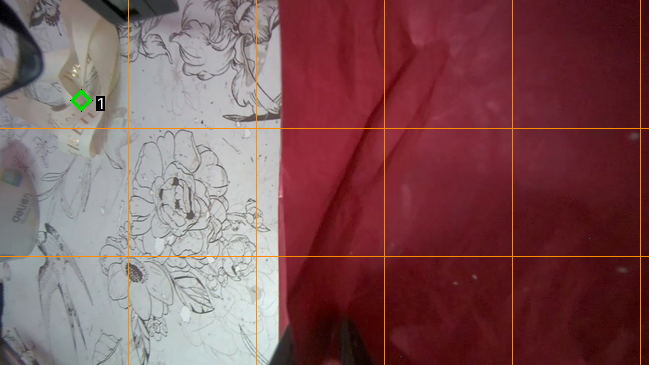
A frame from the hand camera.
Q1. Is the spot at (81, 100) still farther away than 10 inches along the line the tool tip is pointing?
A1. No

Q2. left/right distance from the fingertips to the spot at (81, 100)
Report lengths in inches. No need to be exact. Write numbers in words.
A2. Left eight inches

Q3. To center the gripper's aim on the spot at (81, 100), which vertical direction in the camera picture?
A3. Up

